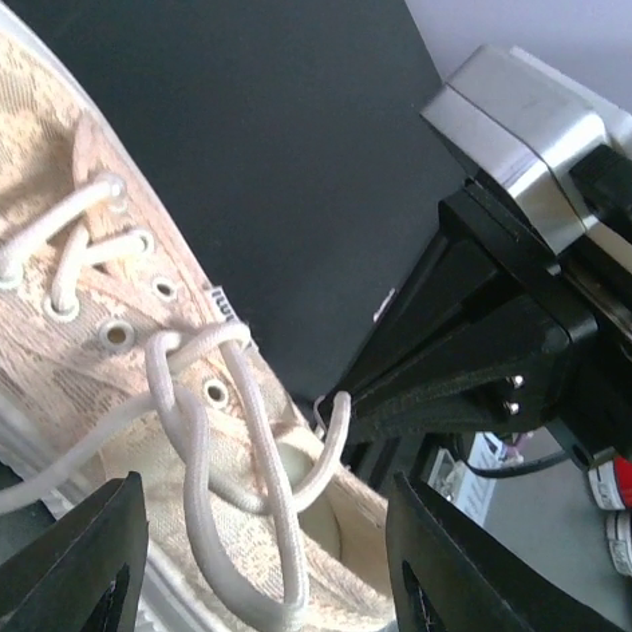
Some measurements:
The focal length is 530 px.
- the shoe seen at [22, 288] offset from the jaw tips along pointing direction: 4cm
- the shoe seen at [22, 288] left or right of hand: Left
